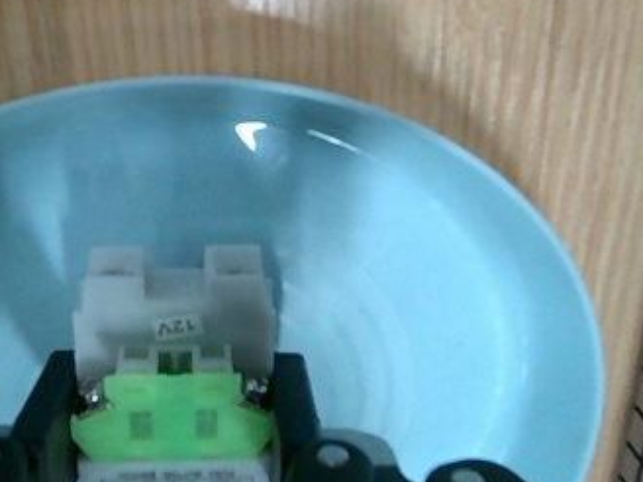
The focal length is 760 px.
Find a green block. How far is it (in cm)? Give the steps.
Position in the image: (189, 416)
Edge pixels: (73, 418), (269, 413)
Apparent span = sqrt((269 - 73)^2 + (418 - 413)^2) = 196 px
Physical span ≈ 3.5 cm
Depth = focal length * physical span / apparent span = 760 * 3.5 / 196 = 13.6 cm
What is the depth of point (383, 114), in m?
0.13
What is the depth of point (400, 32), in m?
0.14
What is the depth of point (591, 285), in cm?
17.8
